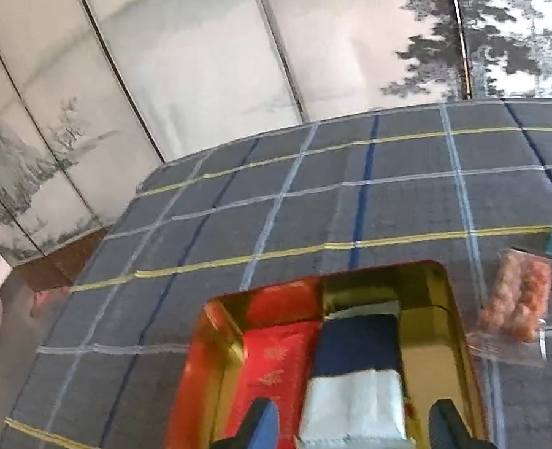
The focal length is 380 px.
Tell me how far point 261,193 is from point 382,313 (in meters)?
0.28

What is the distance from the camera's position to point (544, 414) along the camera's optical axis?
15.5cm

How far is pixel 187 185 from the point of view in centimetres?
61.8

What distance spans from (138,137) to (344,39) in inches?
28.89

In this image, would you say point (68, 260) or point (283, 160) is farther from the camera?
point (68, 260)

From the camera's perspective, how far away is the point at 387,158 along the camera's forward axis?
0.45m

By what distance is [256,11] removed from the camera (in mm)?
947

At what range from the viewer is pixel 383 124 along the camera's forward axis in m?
0.54

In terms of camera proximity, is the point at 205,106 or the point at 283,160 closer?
the point at 283,160

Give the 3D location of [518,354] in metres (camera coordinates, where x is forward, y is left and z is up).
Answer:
(0.194, -0.155, -0.079)

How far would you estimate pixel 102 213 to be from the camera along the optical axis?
1502 mm

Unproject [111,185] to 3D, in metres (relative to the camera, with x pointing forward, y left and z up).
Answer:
(1.391, 0.654, 0.177)

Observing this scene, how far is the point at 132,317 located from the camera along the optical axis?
0.39m

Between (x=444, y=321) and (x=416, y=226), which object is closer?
(x=444, y=321)

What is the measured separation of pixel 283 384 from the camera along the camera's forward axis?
231 mm

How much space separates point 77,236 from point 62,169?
1.206 feet

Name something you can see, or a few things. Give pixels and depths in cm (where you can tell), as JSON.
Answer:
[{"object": "blue-and-white packet", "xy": [355, 392], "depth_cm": 18.2}, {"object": "gold tin", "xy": [456, 348]}]

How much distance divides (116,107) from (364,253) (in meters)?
1.14
